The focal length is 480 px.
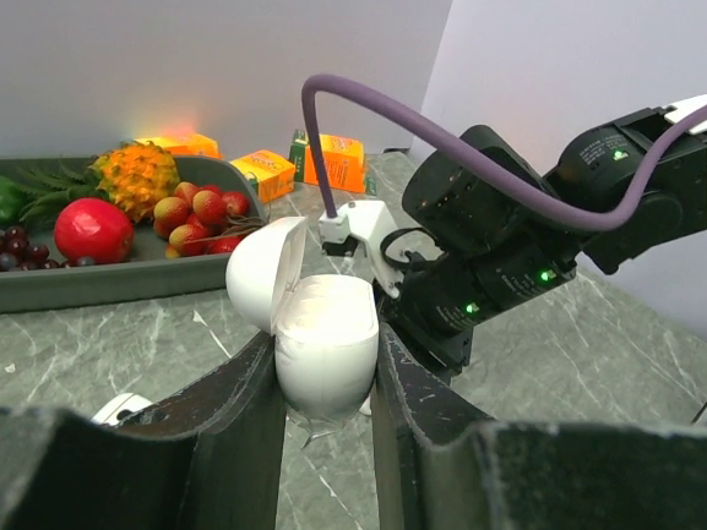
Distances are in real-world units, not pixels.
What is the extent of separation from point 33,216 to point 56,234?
71 millimetres

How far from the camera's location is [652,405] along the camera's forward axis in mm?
561

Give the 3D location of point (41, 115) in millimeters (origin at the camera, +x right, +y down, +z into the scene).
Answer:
(-415, -199, 633)

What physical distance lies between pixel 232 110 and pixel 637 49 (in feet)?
2.057

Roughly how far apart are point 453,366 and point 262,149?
2.057ft

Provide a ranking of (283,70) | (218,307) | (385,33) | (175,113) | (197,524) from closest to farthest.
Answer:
(197,524)
(218,307)
(175,113)
(283,70)
(385,33)

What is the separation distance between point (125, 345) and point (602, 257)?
0.436 meters

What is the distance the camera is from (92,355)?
1.523 ft

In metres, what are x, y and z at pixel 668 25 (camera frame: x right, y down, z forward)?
(0.440, -0.335, 0.669)

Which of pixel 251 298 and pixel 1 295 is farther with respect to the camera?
pixel 1 295

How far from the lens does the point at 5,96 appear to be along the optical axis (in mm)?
597

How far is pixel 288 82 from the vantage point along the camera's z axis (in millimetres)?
821

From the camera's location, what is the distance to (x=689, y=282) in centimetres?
72.7

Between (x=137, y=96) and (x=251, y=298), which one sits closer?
(x=251, y=298)

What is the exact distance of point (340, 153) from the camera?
0.812m

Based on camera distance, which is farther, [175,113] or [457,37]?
[457,37]

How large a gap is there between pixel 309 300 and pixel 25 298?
47.1cm

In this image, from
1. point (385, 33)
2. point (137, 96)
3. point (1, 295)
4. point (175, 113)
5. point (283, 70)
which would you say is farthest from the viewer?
point (385, 33)

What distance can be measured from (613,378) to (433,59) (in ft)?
2.289

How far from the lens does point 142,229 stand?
627mm

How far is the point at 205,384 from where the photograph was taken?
0.092 metres

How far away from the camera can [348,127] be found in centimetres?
95.9

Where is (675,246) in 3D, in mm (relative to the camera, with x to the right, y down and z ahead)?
(494, -28, 730)
